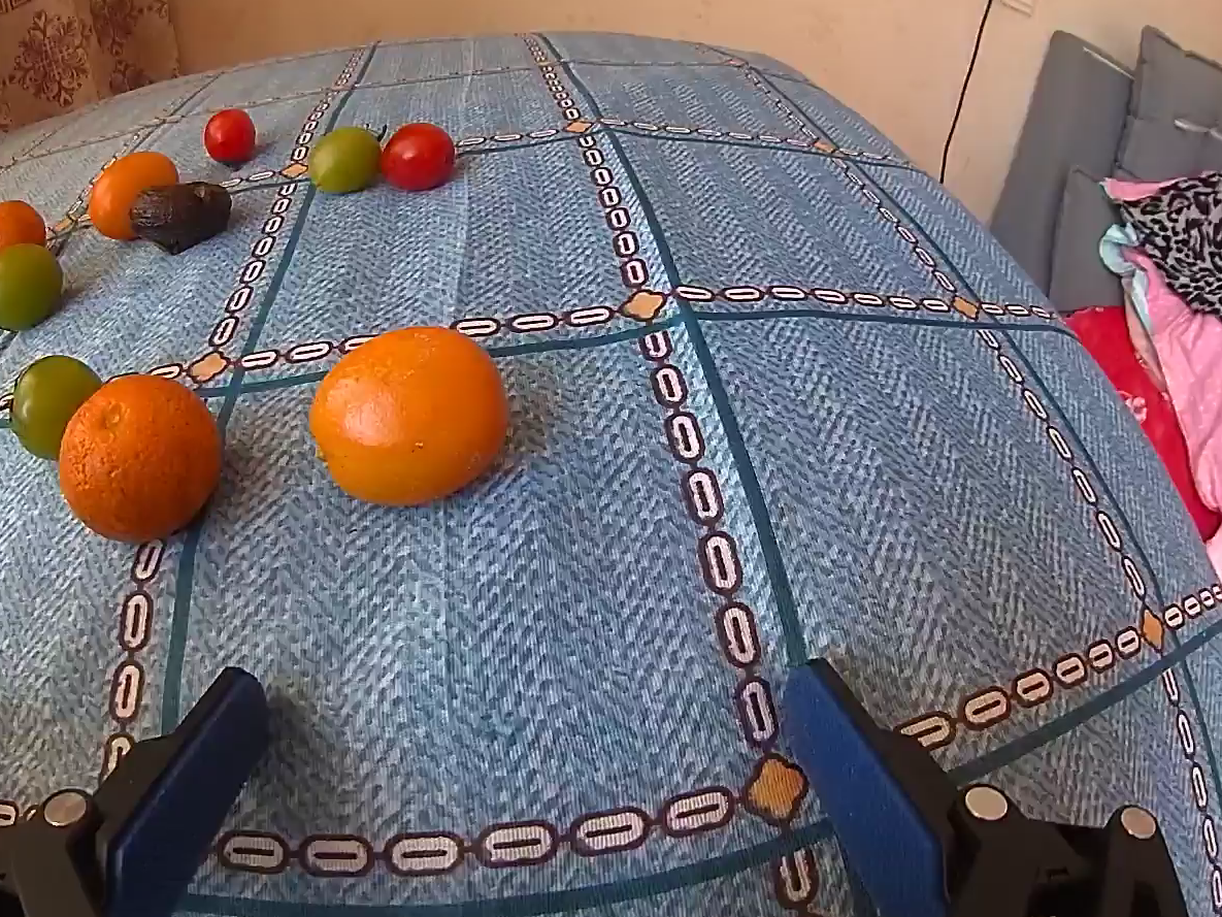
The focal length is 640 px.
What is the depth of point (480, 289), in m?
0.180
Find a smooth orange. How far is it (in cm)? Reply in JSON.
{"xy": [143, 170], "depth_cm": 20.0}
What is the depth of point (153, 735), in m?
0.104
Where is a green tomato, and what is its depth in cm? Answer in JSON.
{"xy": [57, 385], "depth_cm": 13.0}
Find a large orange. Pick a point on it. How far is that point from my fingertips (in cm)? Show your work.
Where the fingertips would meet: pixel (528, 667), depth ≈ 12.9 cm
Large orange: pixel (406, 422), depth ≈ 11.8 cm
Forward = object depth - fingertip depth = 11.8 - 12.9 = -1.1 cm
Right of the fingertips ≈ -2.3 cm
Down from the fingertips ≈ -5.0 cm
Straight-line distance = √(forward² + right² + down²) = √((-1.1)² + (-2.3)² + (-5.0)²) = 5.6 cm
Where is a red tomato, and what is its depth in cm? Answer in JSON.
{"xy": [418, 157], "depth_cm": 21.1}
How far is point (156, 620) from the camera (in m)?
0.118
